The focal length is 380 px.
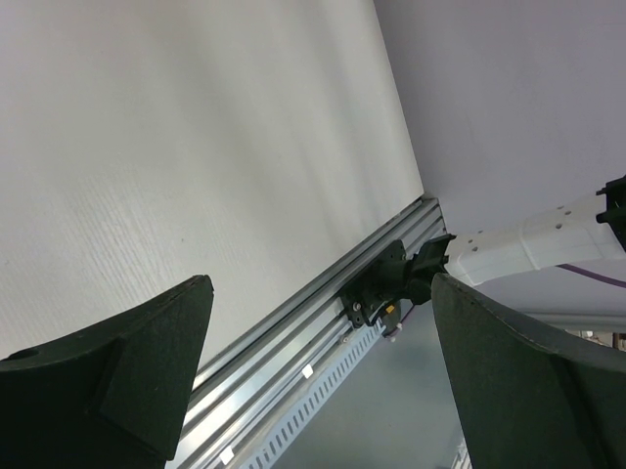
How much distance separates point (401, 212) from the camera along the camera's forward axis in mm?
754

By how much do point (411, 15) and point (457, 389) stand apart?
0.79m

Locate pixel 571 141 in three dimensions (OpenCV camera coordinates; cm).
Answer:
(45.3, -16.8, 67.5)

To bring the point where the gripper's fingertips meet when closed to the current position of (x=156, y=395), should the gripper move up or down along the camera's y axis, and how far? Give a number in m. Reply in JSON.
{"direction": "down", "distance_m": 0.023}

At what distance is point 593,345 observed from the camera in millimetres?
79

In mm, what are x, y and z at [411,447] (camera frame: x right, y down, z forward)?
(169, 386, 686)

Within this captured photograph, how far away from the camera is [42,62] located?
308mm

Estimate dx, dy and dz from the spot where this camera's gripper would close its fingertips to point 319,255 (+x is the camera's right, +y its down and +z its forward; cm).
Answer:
(0.1, 1.0, 39.7)

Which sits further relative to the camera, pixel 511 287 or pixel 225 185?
pixel 511 287

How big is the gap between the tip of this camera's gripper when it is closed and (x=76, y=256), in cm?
26.0

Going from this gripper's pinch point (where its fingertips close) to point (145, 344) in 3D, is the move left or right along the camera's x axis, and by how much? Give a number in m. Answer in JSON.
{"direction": "left", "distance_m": 0.044}

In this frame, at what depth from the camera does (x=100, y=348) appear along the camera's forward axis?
0.08m

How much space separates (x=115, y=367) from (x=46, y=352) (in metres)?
0.01

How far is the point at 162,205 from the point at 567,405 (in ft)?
1.22

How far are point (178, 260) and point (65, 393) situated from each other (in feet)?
1.09

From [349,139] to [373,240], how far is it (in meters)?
0.17

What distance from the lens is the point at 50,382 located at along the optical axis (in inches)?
2.44

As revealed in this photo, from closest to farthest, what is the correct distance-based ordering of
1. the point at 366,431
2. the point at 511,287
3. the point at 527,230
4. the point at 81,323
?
1. the point at 81,323
2. the point at 527,230
3. the point at 366,431
4. the point at 511,287

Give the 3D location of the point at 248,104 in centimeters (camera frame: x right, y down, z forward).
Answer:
(-8.5, -16.1, 46.9)

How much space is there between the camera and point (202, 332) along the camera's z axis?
5.46 inches

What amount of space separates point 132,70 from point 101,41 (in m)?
0.03

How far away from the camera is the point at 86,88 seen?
33.1cm

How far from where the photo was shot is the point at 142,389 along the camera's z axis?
0.304 ft

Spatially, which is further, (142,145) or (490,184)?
(490,184)

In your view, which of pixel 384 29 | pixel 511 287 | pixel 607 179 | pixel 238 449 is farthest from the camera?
pixel 511 287

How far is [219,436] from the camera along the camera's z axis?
1.316ft

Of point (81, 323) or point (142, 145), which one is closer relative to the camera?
point (81, 323)
